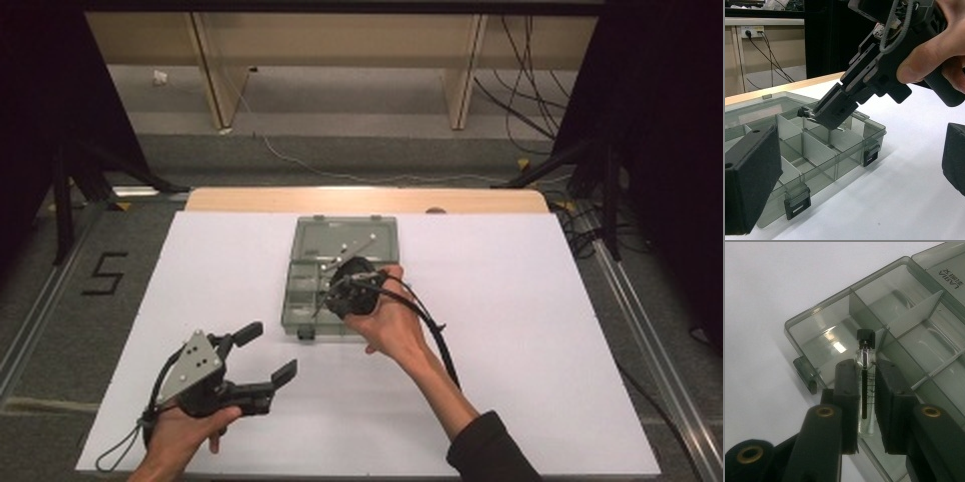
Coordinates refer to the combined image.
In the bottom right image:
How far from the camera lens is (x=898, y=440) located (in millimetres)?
75

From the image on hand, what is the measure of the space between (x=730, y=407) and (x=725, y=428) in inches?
0.69

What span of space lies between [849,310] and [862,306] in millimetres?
28

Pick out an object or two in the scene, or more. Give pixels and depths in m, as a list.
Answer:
- compartment box (952, 342): 0.208 m

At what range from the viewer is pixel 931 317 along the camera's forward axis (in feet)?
0.72

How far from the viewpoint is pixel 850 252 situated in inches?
10.16

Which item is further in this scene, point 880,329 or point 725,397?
point 725,397

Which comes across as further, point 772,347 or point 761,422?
point 772,347

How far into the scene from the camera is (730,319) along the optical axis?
0.728 feet

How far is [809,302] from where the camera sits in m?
0.23

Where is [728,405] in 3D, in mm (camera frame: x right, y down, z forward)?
(-101, 38, 188)

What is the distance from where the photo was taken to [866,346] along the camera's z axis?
0.293 ft

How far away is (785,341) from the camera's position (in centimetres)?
21.2

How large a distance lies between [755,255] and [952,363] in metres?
0.25

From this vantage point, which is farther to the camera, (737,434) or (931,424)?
(737,434)

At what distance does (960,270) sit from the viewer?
0.23 metres

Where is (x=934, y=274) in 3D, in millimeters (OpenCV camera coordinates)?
(94, -92, 227)
